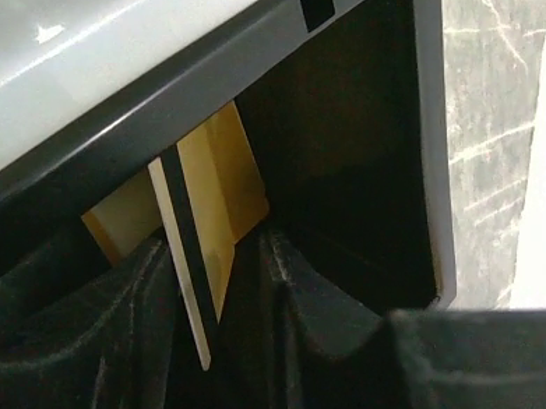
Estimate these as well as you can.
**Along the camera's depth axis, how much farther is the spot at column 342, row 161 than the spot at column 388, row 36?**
1.6 in

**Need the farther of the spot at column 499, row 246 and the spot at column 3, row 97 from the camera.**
the spot at column 499, row 246

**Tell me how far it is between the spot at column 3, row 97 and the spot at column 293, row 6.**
1.8 in

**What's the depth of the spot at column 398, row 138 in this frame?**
5.4 in

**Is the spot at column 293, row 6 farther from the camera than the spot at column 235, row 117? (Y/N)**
N

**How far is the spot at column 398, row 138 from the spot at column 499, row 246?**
12.9 in

